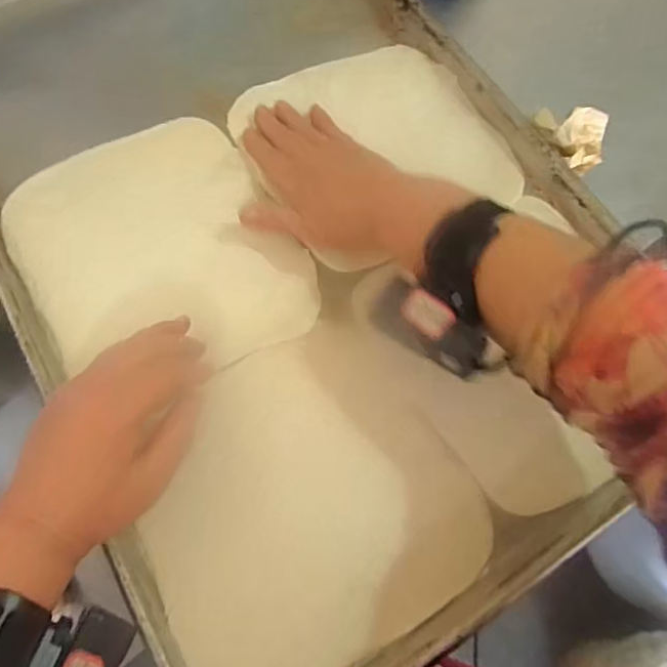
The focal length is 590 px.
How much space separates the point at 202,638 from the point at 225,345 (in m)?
0.169

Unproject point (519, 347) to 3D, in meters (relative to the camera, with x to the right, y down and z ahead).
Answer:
(0.096, 0.005, 0.315)

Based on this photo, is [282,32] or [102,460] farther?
[282,32]

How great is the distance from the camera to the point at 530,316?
30.7 cm

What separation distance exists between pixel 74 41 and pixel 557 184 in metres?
0.435

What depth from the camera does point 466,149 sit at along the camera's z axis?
458 mm

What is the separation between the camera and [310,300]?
1.371 ft

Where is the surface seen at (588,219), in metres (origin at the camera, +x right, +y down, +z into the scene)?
(0.191, -0.088, 0.444)

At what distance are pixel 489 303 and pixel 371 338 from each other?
106 mm

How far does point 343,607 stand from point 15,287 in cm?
28.9

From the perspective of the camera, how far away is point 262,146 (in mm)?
439

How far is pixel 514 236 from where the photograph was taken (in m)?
0.326

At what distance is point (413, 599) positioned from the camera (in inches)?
14.53

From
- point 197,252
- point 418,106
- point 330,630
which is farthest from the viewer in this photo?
point 418,106

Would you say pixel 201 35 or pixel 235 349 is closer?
pixel 235 349

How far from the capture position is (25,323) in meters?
0.369

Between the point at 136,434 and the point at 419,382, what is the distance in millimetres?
188

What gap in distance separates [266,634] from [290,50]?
0.463 meters

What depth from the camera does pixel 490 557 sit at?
0.383 metres

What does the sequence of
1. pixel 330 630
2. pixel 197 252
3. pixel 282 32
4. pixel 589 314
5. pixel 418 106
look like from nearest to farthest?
pixel 589 314
pixel 330 630
pixel 197 252
pixel 418 106
pixel 282 32

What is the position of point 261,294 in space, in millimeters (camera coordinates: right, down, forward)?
(-52, -29, 412)

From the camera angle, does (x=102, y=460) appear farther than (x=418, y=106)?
No

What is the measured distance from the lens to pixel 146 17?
50.2cm
